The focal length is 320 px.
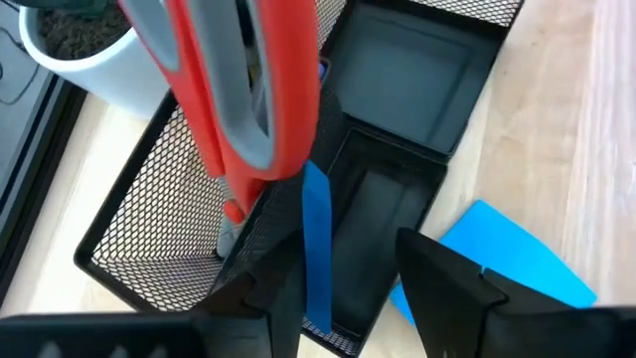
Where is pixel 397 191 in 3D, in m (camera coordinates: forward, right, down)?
(0.186, 0.044, 0.005)

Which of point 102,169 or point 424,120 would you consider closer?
point 424,120

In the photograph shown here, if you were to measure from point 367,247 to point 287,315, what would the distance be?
0.12 m

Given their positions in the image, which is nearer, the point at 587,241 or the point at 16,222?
the point at 587,241

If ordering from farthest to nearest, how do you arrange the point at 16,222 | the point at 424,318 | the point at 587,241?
1. the point at 16,222
2. the point at 587,241
3. the point at 424,318

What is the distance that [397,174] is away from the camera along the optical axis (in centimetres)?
18.7

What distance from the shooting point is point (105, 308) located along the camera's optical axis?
0.22m

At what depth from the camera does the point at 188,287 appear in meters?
0.13

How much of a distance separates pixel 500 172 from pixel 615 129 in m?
0.06

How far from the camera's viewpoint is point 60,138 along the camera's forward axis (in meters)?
0.25

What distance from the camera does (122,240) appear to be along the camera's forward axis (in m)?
0.13

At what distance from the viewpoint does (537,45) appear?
19.2 centimetres

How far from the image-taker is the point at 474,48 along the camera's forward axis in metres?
0.20

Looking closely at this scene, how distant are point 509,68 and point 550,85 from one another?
2.4cm

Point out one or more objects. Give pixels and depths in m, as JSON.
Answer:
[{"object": "white plant pot", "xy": [90, 60], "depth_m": 0.169}, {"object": "black organizer", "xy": [407, 70], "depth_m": 0.203}, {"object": "blue pen", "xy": [318, 278], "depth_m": 0.095}]

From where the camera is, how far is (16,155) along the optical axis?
0.24 metres

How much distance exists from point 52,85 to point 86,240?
0.21m

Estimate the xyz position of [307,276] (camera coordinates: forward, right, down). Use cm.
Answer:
(9.3, -0.4, 2.7)
